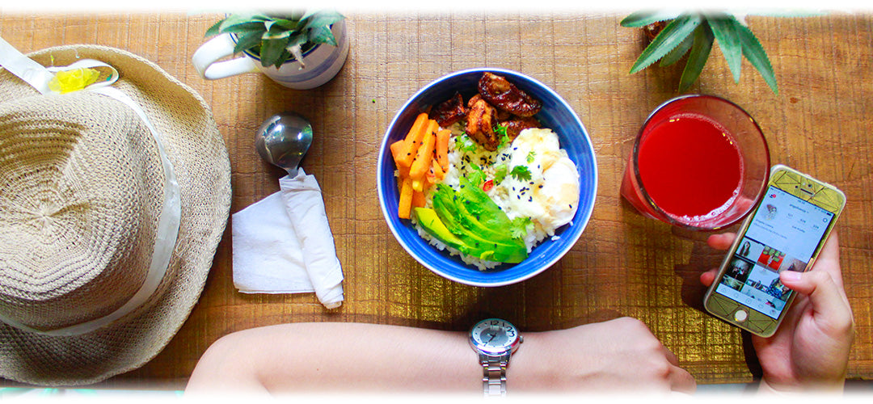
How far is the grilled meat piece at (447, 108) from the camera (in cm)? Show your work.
Edge pixels: (432, 118), (462, 98)
True size ≈ 2.9 cm
Size in the image = sqrt((462 - 432)^2 + (118 - 98)^2) = 36 px
Focal length ≈ 680 px
Distance from the camera = focal length * true size / size in the image = 680 * 2.9 / 36 = 54.8 cm
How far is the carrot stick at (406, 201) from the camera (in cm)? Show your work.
Edge pixels: (407, 178), (403, 219)
True size ≈ 3.2 cm
Size in the image = sqrt((407 - 403)^2 + (219 - 178)^2) = 41 px
Distance from the camera = focal length * true size / size in the image = 680 * 3.2 / 41 = 53.1 cm
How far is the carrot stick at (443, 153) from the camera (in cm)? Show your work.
Edge pixels: (446, 129), (443, 172)
True size ≈ 3.4 cm
Size in the image = sqrt((446 - 443)^2 + (172 - 129)^2) = 43 px
Distance from the camera = focal length * true size / size in the image = 680 * 3.4 / 43 = 53.8 cm
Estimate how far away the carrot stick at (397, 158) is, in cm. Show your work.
Edge pixels: (396, 141), (402, 178)
True size ≈ 2.9 cm
Size in the image = sqrt((402 - 396)^2 + (178 - 141)^2) = 37 px
Distance from the camera = focal length * true size / size in the image = 680 * 2.9 / 37 = 53.3 cm
